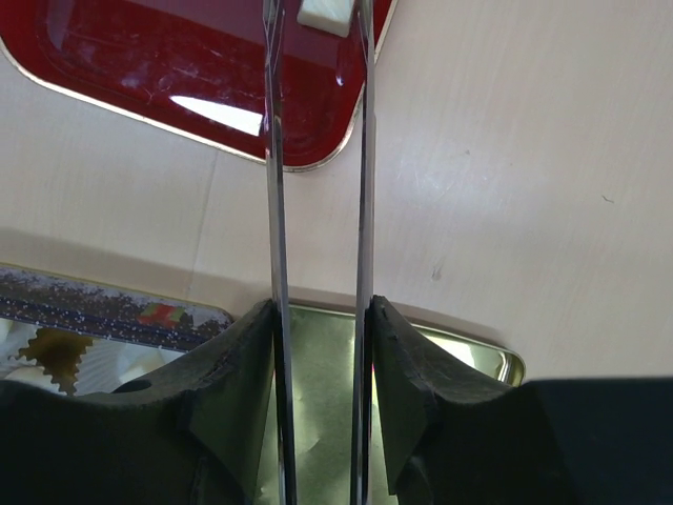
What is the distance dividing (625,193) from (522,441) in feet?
0.913

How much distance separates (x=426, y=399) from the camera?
0.197ft

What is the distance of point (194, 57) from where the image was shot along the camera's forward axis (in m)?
0.209

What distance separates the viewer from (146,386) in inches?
2.92

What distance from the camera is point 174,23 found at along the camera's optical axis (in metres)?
0.205

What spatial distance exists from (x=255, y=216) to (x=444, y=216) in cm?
10.9

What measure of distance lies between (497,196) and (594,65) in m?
0.091

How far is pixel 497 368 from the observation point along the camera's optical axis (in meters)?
0.263

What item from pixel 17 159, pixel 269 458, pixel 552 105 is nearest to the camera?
pixel 17 159

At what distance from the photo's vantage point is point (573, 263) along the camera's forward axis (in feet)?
0.850

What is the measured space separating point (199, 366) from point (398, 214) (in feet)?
0.566

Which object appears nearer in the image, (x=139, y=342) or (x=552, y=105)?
(x=139, y=342)

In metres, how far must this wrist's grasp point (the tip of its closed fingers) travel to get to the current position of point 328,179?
0.103

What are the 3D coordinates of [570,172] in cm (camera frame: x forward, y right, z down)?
(24.6, 13.9, -5.0)

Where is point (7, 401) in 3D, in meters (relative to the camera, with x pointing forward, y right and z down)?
(0.033, -0.027, 0.012)

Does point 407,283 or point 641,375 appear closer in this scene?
point 407,283

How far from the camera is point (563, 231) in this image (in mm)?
254

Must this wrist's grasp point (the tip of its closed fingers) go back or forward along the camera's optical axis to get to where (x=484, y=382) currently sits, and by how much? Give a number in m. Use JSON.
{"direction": "back", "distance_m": 0.075}

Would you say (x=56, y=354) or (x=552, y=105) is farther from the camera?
(x=552, y=105)

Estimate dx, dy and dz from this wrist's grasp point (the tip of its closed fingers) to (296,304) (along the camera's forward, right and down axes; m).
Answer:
(0.092, -0.019, 0.009)

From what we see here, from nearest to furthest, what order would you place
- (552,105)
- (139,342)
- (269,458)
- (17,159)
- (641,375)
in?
(139,342) → (17,159) → (552,105) → (269,458) → (641,375)

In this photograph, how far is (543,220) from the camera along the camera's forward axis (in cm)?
25.1

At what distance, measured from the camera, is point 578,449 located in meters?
0.030

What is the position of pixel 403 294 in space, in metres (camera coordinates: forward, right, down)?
(0.250, 0.039, 0.023)

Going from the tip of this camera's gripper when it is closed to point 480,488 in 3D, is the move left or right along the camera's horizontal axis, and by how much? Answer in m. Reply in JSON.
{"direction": "right", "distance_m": 0.020}

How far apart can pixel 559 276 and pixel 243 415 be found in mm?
234

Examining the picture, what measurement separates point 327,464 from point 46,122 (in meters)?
0.253
